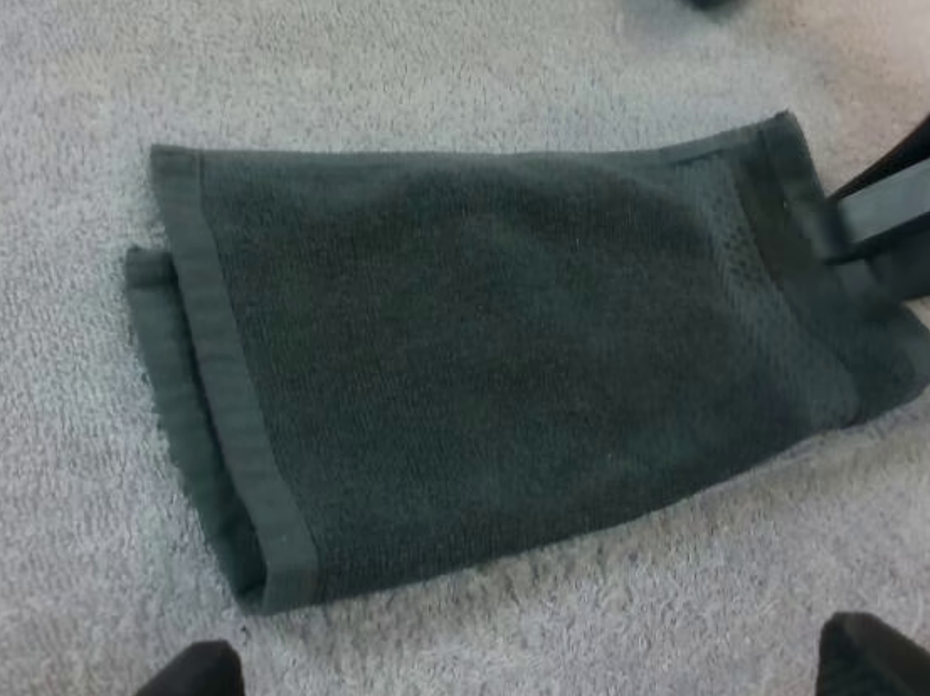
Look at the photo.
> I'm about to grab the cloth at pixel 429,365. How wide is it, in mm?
140 mm, roughly.
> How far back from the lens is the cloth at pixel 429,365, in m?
Close to 0.331 m.
